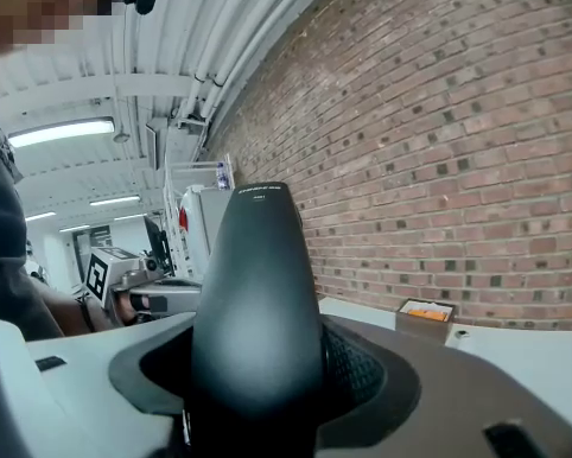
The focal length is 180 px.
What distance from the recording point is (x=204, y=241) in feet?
3.048

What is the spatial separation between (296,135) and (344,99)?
1.248ft

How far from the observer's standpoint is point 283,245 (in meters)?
0.108

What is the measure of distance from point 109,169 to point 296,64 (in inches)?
150.93

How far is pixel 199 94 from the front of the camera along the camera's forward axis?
1.404m

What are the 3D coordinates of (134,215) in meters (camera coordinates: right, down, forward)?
(-3.807, -0.354, 3.583)

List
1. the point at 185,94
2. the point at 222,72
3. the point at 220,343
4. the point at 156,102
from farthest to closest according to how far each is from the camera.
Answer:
the point at 156,102 > the point at 185,94 > the point at 222,72 > the point at 220,343

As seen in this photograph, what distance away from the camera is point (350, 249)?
3.018ft

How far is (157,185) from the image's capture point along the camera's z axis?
382.7 cm

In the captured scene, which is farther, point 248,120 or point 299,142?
point 248,120

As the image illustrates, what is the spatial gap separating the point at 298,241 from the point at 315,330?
5.3 centimetres

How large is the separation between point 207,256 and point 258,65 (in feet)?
5.166

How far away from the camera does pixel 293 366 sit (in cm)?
7.2

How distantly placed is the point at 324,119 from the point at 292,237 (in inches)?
39.27

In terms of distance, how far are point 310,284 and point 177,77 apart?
2248 mm

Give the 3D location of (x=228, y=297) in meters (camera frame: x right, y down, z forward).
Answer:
(-0.031, 0.037, 0.089)

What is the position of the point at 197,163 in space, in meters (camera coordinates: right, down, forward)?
(-0.822, -0.628, 1.497)

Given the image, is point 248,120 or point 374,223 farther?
point 248,120

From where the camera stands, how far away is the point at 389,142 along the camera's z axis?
667 millimetres

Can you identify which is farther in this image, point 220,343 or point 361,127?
point 361,127

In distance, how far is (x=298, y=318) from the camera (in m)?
0.086

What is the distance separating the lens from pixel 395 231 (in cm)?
72.5

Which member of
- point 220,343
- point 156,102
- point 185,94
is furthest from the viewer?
point 156,102
